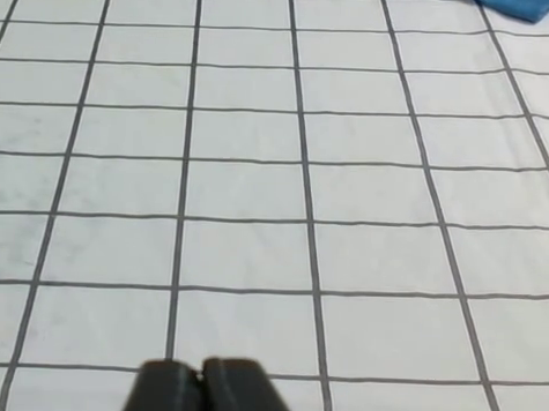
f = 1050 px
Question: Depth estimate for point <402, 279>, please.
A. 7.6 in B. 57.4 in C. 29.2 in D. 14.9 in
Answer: D.

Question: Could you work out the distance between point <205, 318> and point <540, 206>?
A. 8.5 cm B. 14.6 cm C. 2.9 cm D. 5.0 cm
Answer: B.

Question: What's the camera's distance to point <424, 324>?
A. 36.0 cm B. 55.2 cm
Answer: A.

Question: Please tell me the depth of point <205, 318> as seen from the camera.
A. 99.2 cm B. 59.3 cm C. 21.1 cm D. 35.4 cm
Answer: D.

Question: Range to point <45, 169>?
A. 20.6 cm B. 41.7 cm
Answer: B.

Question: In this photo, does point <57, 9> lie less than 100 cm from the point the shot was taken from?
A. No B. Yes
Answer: B.

